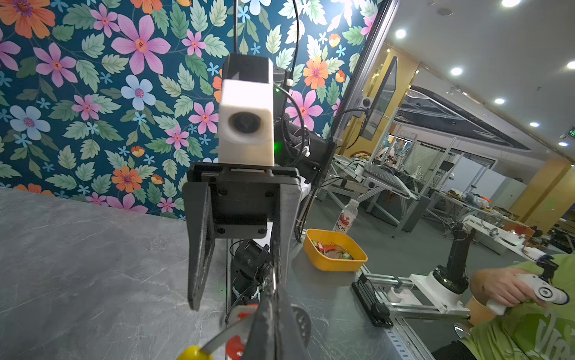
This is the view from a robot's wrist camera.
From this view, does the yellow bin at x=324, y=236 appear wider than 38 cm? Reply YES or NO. NO
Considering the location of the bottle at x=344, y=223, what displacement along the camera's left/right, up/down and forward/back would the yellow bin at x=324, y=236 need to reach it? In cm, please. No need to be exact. right by 11 cm, up by 4 cm, forward by 7 cm
